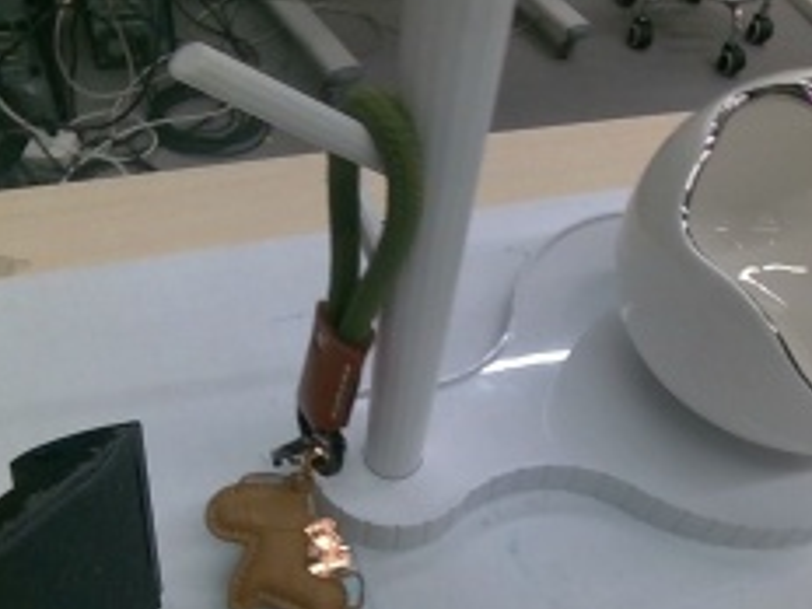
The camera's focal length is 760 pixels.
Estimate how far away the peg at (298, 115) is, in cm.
14.0
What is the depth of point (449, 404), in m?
0.279
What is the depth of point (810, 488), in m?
0.279
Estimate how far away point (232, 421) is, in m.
0.276
